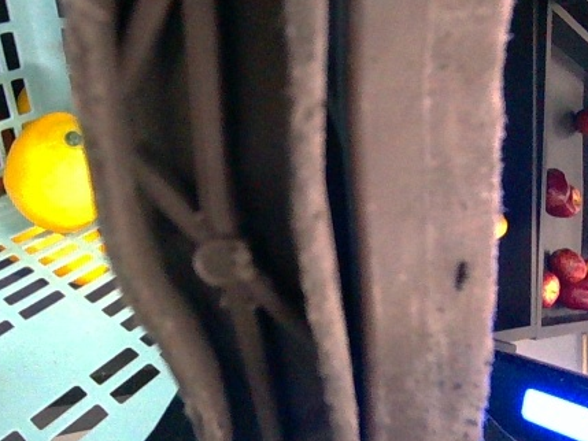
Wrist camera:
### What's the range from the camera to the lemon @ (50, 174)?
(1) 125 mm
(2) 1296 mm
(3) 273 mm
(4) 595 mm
(3) 273 mm

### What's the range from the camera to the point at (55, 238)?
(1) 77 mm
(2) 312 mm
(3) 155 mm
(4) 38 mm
(2) 312 mm

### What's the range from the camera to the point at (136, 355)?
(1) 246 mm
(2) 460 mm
(1) 246 mm

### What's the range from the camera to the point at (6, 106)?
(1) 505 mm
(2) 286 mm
(2) 286 mm

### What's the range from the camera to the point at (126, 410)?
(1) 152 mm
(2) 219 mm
(2) 219 mm

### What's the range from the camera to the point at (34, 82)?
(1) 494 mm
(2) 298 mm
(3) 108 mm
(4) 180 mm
(2) 298 mm

